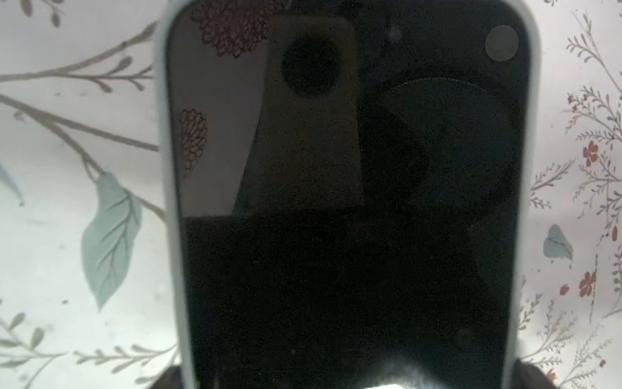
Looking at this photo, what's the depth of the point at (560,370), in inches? 10.2 inches
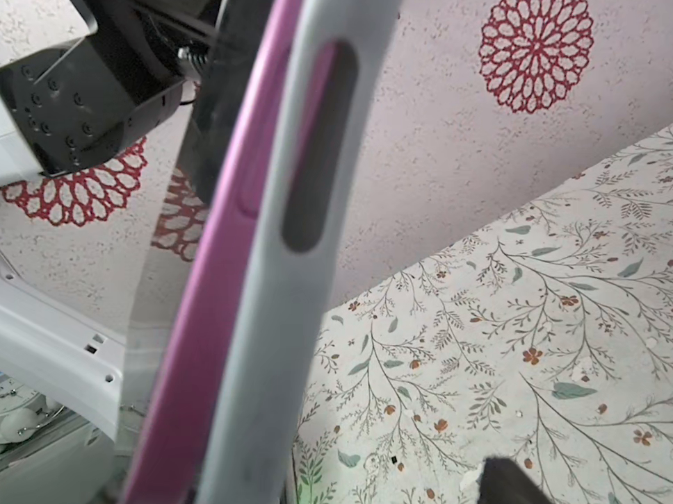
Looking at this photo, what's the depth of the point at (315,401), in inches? 20.7 inches
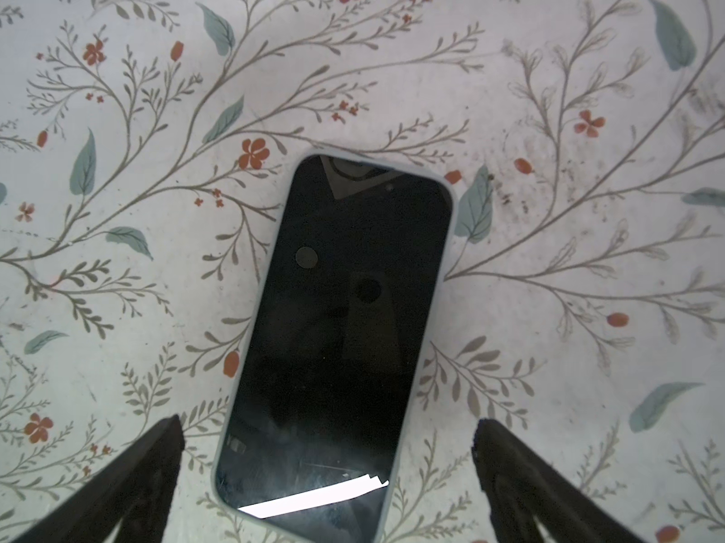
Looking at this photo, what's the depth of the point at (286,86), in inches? 5.7 inches
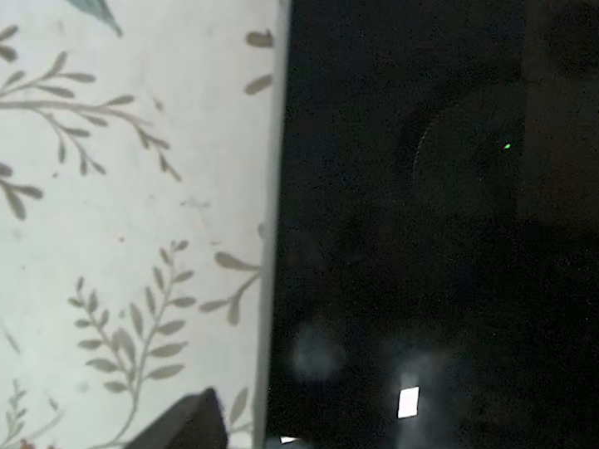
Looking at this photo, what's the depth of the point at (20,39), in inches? 5.1 inches
